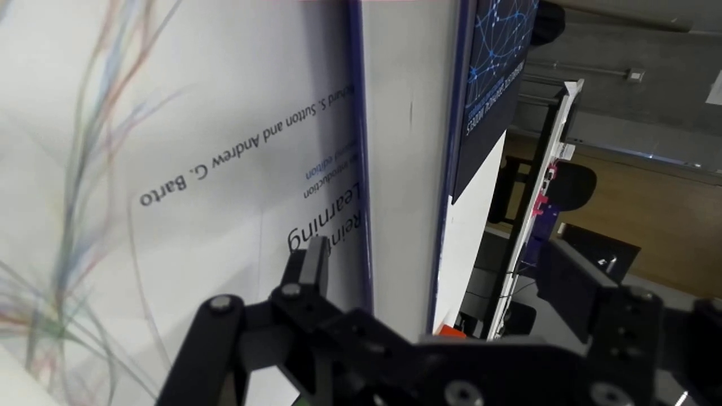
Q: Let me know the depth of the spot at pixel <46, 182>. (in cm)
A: The spot at pixel <46, 182> sits about 8.7 cm away.
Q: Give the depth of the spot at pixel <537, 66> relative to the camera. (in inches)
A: Close to 120.1 in.
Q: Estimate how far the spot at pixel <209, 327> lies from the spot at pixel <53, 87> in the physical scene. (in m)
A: Estimated: 0.064 m.
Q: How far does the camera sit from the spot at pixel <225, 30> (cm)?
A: 11.4 cm from the camera.
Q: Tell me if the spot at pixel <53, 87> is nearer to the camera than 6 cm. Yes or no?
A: No.
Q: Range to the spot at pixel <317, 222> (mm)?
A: Roughly 188 mm from the viewpoint.
